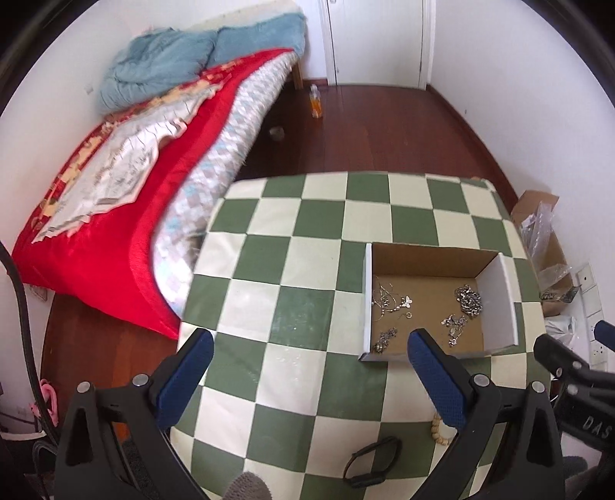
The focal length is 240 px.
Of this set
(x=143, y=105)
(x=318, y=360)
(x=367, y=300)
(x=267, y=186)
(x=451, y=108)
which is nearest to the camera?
(x=367, y=300)

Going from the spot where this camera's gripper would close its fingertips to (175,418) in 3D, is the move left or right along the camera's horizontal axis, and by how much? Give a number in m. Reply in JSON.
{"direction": "left", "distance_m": 0.049}

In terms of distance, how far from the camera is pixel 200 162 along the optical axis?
467mm

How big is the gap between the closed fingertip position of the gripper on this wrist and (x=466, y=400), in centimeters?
9.3

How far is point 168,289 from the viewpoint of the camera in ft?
1.177

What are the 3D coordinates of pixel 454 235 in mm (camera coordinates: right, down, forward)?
(229, -41, 321)

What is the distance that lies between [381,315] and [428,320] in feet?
0.209

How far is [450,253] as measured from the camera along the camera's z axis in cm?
24.4

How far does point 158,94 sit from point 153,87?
0.075 meters

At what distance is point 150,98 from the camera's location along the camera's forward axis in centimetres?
104.7

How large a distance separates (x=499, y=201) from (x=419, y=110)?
149.0 cm

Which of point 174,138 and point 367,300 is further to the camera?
point 174,138

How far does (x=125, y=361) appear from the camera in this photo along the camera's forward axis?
69.8 cm

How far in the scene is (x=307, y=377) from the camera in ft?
0.830

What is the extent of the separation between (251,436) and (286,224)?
1.008 feet

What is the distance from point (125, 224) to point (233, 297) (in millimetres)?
274

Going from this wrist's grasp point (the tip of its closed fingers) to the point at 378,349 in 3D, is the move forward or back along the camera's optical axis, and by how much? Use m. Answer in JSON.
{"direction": "forward", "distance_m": 0.127}

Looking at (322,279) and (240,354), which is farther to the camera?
(322,279)

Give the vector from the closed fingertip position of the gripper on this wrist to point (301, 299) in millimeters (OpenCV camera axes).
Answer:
(-9, 15, 173)

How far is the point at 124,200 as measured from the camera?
0.376 m

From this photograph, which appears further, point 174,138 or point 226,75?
point 226,75

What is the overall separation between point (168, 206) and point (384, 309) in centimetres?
40.9

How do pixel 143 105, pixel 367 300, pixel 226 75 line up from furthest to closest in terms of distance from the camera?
pixel 143 105 > pixel 226 75 > pixel 367 300

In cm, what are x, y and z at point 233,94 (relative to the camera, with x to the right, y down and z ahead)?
(-26.7, -59.1, 65.1)

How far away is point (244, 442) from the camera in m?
0.216

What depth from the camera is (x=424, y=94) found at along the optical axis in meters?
1.529

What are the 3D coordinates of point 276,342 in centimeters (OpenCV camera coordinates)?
(-4.1, 10.1, 27.8)
